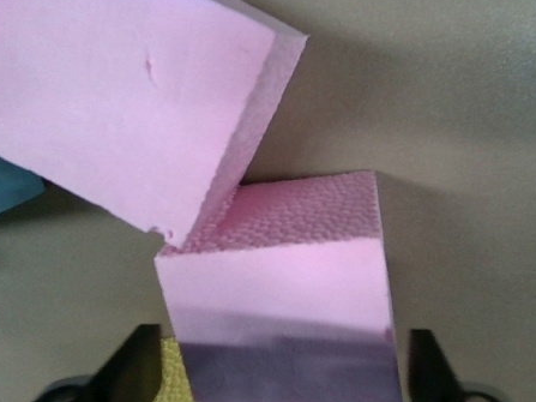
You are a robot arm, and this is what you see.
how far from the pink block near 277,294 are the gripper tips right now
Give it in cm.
5.4 cm
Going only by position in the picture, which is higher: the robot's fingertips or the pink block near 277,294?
the pink block near 277,294
